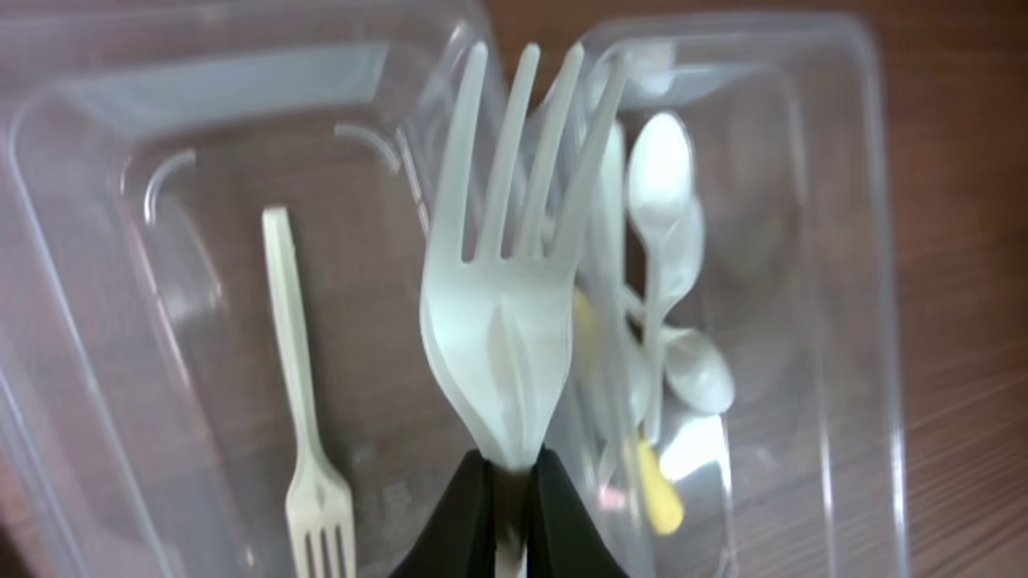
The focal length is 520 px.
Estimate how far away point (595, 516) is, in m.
0.283
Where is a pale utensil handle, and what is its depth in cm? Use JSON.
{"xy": [280, 251], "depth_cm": 21.6}
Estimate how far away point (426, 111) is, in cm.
23.5
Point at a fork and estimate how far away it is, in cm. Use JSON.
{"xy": [318, 498], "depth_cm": 23.0}
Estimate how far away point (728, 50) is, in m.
0.293
